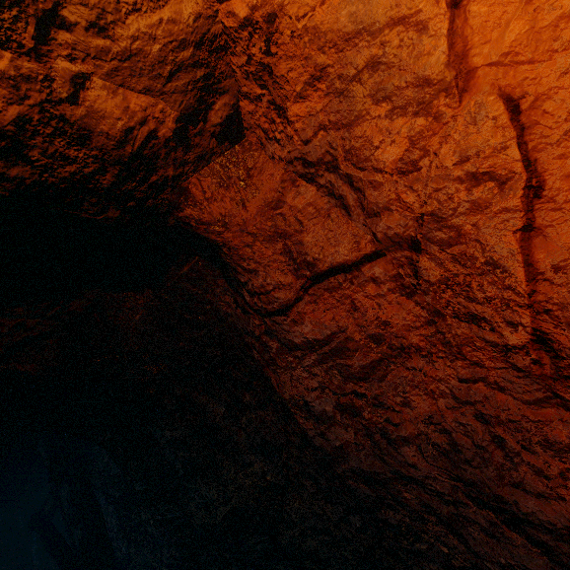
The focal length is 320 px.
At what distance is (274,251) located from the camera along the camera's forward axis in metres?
2.23

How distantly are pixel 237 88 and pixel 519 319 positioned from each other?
1994mm

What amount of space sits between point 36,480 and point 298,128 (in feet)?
23.8

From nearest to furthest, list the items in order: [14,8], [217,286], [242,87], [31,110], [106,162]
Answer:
1. [14,8]
2. [31,110]
3. [106,162]
4. [242,87]
5. [217,286]

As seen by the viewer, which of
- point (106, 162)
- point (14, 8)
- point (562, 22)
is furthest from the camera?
point (106, 162)

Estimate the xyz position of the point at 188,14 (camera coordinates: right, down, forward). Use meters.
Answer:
(-0.47, -1.33, 1.52)

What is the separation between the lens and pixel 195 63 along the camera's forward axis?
1692 millimetres

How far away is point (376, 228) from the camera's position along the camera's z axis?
1.78m

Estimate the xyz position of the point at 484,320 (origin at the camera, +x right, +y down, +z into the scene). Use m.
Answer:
(0.93, 0.17, 1.44)

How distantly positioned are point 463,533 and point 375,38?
2702mm

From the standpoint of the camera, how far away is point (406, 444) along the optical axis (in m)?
1.93

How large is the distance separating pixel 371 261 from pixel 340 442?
1.33m

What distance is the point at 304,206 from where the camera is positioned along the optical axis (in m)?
2.13

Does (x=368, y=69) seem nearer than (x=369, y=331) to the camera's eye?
Yes

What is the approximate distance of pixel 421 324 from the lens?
1.69 meters

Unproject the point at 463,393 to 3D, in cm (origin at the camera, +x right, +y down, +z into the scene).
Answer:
(91, 55, 159)

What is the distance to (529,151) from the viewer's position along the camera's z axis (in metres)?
1.23

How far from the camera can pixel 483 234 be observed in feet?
4.48

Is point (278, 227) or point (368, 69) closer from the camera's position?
point (368, 69)

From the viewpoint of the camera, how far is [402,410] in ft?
6.23

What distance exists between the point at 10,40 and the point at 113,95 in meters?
0.40

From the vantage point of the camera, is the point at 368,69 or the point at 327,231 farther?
the point at 327,231

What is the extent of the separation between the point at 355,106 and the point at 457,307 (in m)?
1.18
